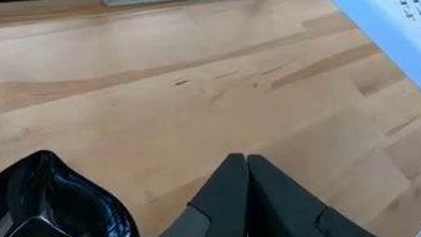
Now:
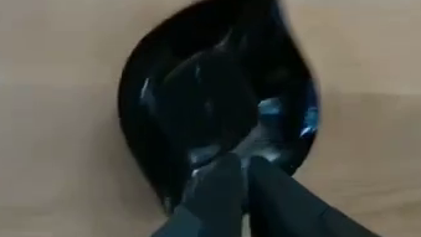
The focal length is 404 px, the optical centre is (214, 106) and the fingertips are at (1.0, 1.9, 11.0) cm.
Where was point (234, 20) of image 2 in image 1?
[19, 187]
